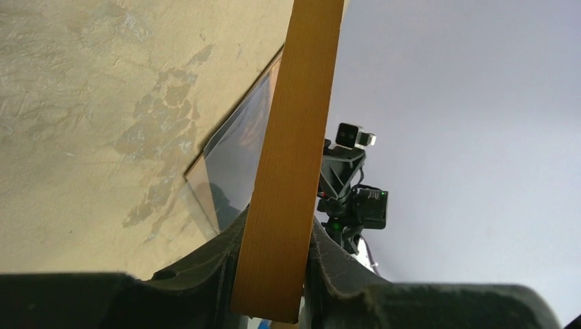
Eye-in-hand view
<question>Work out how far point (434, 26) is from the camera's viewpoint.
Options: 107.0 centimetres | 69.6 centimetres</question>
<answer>69.6 centimetres</answer>
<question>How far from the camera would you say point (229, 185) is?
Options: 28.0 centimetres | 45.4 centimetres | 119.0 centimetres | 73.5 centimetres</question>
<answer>45.4 centimetres</answer>
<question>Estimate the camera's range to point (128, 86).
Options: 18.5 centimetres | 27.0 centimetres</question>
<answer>18.5 centimetres</answer>
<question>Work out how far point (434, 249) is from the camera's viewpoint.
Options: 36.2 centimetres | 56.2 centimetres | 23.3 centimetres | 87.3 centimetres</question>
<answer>87.3 centimetres</answer>
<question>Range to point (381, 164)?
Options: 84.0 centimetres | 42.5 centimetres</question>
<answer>84.0 centimetres</answer>
